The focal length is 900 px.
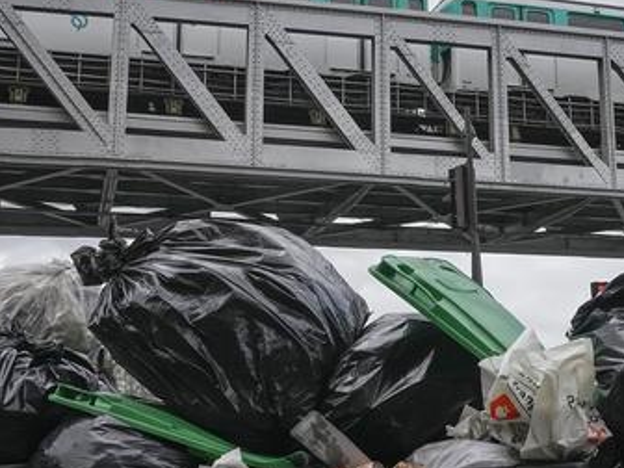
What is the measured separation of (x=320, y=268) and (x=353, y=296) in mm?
179

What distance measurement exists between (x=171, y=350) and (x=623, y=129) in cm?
1543

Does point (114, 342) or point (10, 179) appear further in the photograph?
point (10, 179)

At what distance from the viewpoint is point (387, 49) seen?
1478 centimetres

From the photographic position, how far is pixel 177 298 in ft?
7.94

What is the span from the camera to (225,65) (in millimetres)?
15018

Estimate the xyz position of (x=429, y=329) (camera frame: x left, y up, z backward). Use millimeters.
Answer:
(-332, -268, -2498)

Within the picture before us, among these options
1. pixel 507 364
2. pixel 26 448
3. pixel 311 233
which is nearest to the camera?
pixel 507 364

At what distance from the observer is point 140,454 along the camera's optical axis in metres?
2.18

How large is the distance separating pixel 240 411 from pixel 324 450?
0.78 feet

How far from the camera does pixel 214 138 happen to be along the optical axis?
14568 mm

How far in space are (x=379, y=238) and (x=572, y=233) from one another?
4316mm

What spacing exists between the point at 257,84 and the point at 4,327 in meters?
11.5

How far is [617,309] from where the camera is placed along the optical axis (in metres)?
2.30

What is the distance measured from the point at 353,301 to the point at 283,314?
400 mm

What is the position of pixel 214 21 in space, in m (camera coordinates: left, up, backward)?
(1.46, 3.26, -14.47)

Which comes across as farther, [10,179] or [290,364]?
[10,179]

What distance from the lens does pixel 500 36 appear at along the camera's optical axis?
50.6 ft

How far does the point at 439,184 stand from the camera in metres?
14.9

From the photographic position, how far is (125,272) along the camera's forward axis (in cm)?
256

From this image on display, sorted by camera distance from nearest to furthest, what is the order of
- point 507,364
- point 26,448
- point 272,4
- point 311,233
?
point 507,364 < point 26,448 < point 272,4 < point 311,233

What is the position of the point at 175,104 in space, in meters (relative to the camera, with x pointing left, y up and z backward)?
(2.21, 2.12, -15.53)

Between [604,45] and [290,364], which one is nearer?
[290,364]
